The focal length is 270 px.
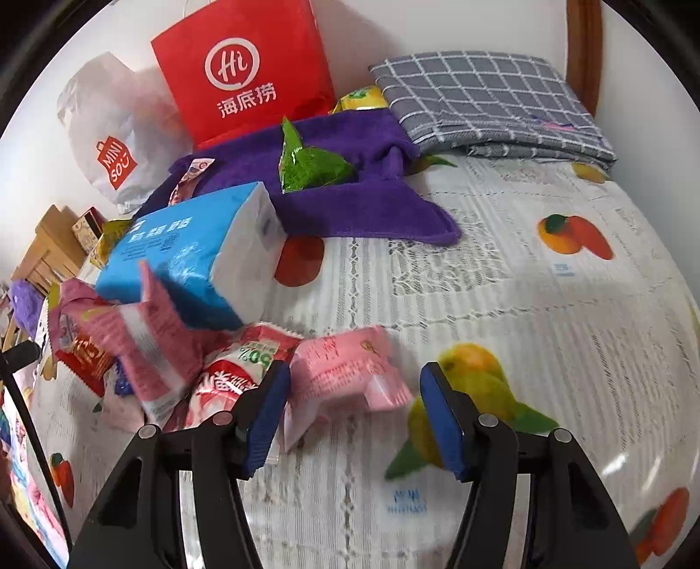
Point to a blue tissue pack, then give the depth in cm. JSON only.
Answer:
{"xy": [193, 254], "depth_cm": 12.6}

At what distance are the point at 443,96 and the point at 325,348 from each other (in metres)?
0.340

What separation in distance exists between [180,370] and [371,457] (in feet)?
0.323

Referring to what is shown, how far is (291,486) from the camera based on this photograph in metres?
0.101

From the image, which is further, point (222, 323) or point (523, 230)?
point (523, 230)

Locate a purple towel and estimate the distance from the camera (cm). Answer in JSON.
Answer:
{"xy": [350, 193], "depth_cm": 17.2}

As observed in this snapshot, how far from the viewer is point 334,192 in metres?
0.174

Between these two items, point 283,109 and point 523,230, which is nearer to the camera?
point 523,230

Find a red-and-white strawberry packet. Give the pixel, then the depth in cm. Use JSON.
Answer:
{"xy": [232, 377], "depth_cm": 10.9}

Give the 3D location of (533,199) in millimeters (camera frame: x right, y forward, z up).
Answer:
(159, 192, 88)

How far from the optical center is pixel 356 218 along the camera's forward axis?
0.602 ft

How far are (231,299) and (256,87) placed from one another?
0.322 meters

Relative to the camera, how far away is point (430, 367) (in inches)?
4.01

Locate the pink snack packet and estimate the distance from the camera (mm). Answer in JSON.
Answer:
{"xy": [346, 377], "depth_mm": 104}

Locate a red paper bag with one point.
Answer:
(245, 70)

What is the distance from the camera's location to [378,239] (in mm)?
188

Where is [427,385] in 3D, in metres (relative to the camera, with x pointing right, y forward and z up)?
(0.029, 0.101, -0.035)

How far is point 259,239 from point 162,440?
0.134 meters

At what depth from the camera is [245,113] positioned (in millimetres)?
299

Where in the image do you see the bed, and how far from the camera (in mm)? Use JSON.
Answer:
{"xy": [503, 298], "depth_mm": 144}

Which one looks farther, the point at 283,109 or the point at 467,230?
the point at 283,109

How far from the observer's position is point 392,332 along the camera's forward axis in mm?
145

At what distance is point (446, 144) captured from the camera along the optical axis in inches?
9.03
